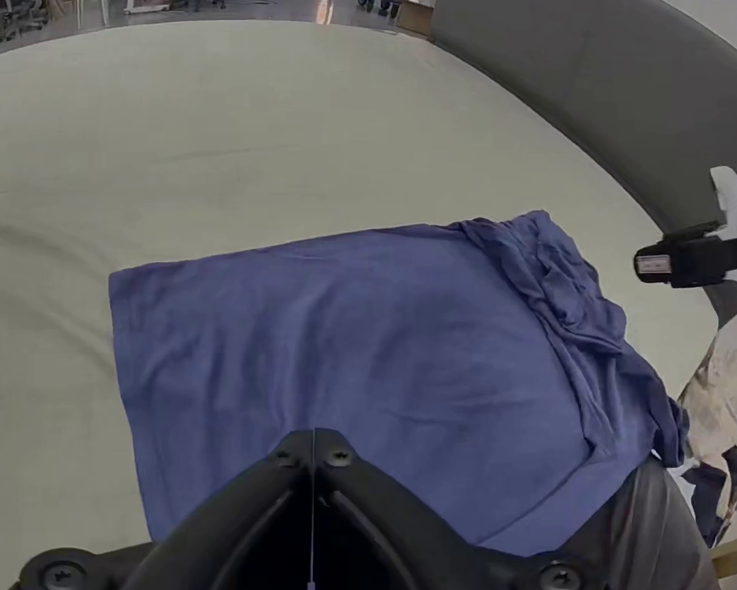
the spot near [360, 347] further than 0.2 metres from cam
(Y/N)
Y

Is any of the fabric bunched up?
Yes, at its right side.

What is the Euclidean distance between the spot near [360, 347] and the spot at [242, 324] (meters)? Just the number.
0.101

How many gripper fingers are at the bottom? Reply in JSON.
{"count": 2}

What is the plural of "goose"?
Geese

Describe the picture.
A blue, partly crumpled garment lies on a pale surface in front of a black gripper, with a dark grey panel at the upper right.

